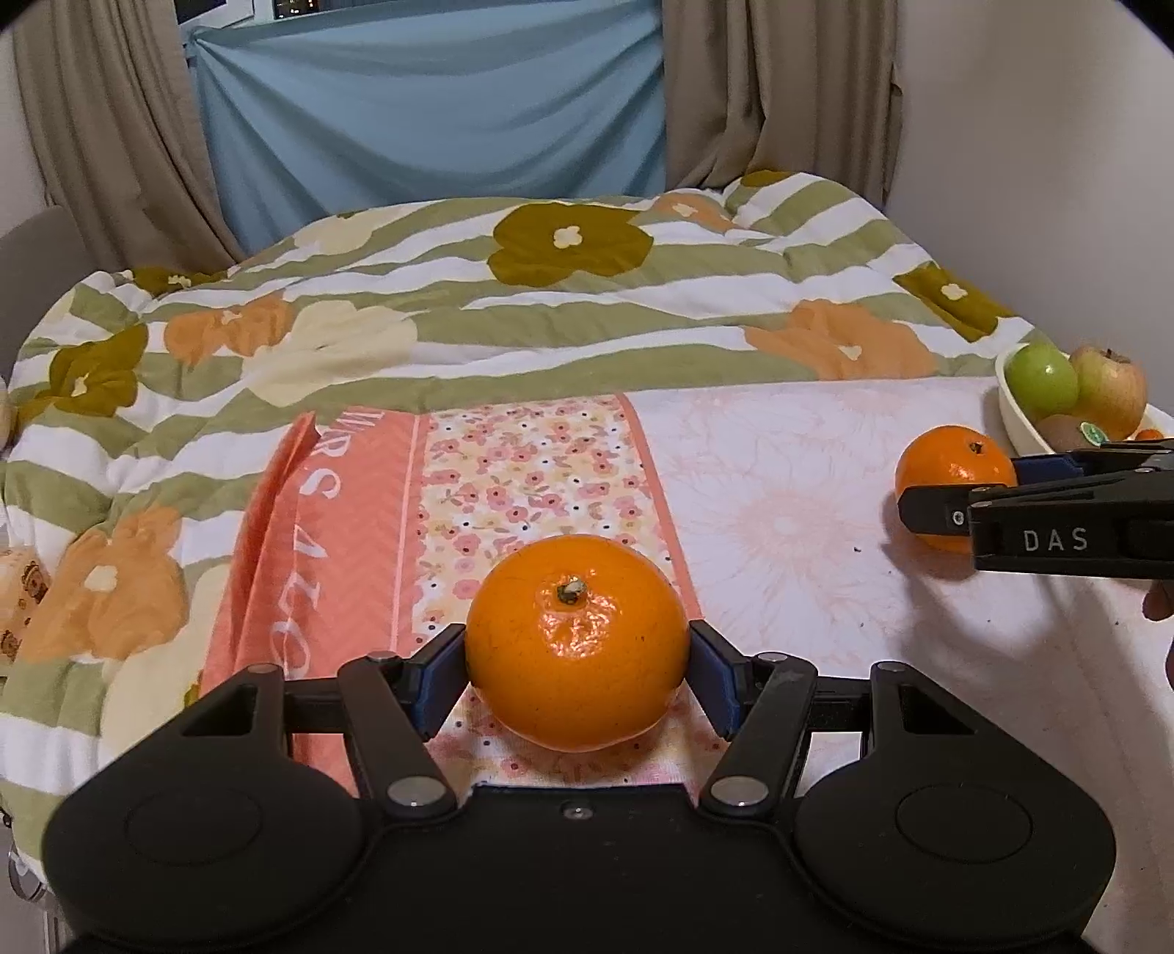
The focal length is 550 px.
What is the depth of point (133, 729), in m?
0.335
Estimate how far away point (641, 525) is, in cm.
23.0
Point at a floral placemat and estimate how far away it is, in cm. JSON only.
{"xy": [513, 483], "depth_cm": 24.9}
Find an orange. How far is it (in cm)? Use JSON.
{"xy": [577, 643], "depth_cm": 12.4}
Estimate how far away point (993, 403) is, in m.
0.286
